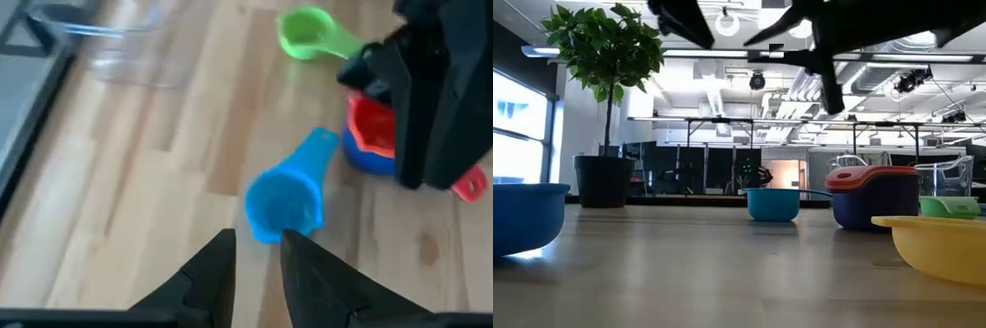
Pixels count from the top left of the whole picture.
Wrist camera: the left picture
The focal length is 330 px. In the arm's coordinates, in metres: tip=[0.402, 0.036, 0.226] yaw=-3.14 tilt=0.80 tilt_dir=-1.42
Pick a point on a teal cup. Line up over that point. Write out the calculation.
Teal cup: at (286, 195)
Going straight down, the gripper lands at: (280, 310)
Gap right in the picture ≈ 0.014 m
Gap up in the picture ≈ 0.116 m
Picture right, in the arm's axes = (cos(yaw), sin(yaw)) = (cos(-3.14), sin(-3.14)) = (-1.000, -0.002)
Picture up, in the arm's axes = (-sin(yaw), cos(yaw)) = (0.002, -1.000)
Move = gap right * picture right + gap up * picture up = 0.014 * (-1.000, -0.002) + 0.116 * (0.002, -1.000) = (-0.014, -0.116) m
New position = tip + move = (0.402, 0.036) + (-0.014, -0.116) = (0.388, -0.080) m
Length of the move = sqrt((-0.014)^2 + (-0.116)^2) = 0.117 m
Lined up to begin with (within 0.02 m)? 0.117 >= 0.02, so no
